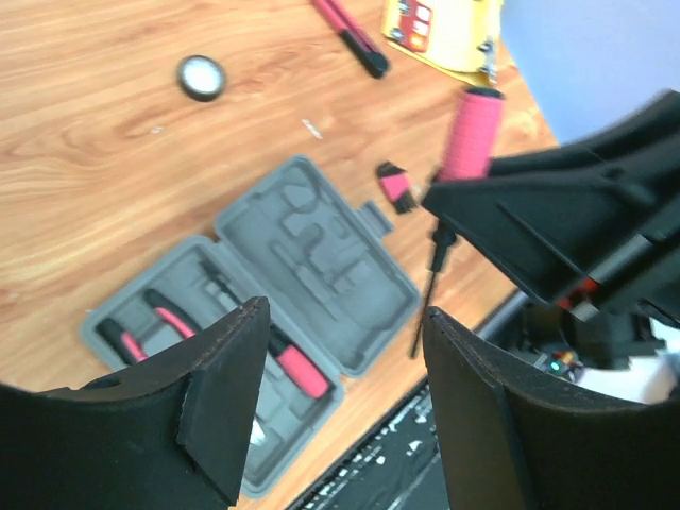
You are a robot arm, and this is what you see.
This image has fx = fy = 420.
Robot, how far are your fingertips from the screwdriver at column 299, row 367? 0.239m
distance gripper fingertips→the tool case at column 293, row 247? 0.266m
